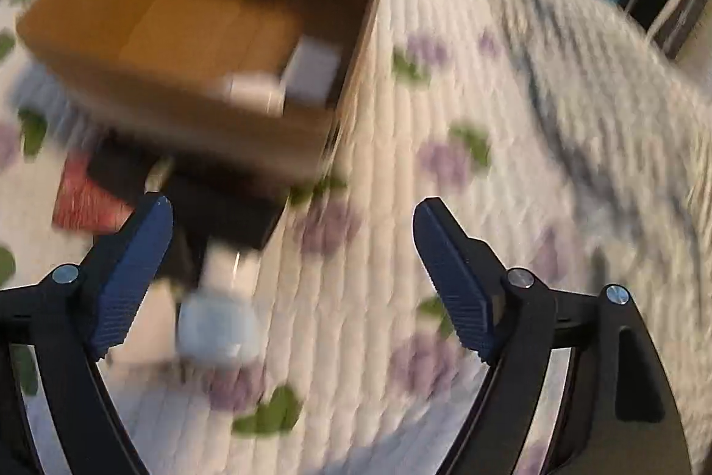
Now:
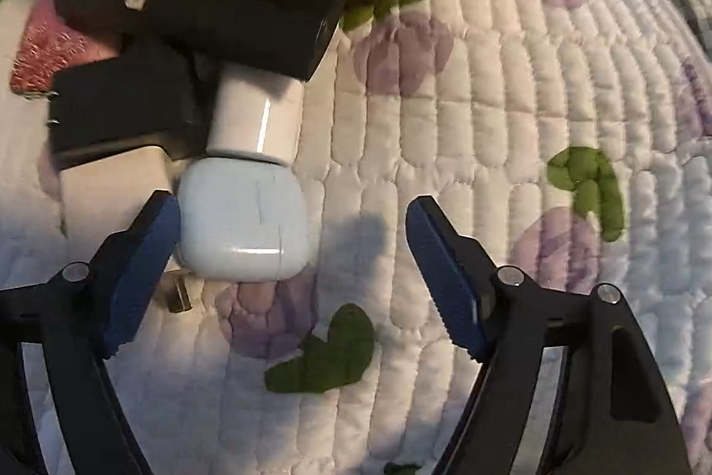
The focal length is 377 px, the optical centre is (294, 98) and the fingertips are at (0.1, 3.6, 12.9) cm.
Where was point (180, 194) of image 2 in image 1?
[180, 312]
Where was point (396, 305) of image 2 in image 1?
[314, 386]
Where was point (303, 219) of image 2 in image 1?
[257, 332]
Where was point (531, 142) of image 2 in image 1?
[408, 292]
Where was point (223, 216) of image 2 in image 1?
[206, 327]
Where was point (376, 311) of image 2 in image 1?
[301, 391]
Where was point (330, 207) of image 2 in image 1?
[274, 325]
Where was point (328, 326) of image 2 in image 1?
[271, 395]
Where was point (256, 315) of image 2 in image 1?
[227, 387]
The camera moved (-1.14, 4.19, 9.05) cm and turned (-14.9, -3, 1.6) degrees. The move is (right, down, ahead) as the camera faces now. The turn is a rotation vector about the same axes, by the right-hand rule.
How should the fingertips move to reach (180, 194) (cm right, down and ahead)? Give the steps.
Same point in image 1: (180, 312)
Lens distortion: too large to triangulate
Estimated depth ≈ 12.8 cm
Right of the camera ≈ -4.1 cm
Down from the camera ≈ 3.5 cm
From the fingertips = (right, down, depth) − fingertips = (-4.1, 3.5, 12.8) − (0.1, 3.6, 12.9) = (-4.2, -0.1, -0.1) cm
Would the fingertips close on that exact spot? maybe
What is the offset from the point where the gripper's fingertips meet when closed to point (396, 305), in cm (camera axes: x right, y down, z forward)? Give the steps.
Same point in image 1: (314, 386)
Lens distortion: too large to triangulate
Estimated depth ≈ 11.9 cm
Right of the camera ≈ 3.7 cm
Down from the camera ≈ 7.6 cm
From the fingertips = (right, down, depth) − fingertips = (3.7, 7.6, 11.9) − (0.1, 3.6, 12.9) = (3.6, 4.0, -1.0) cm
Would the fingertips close on that exact spot? no
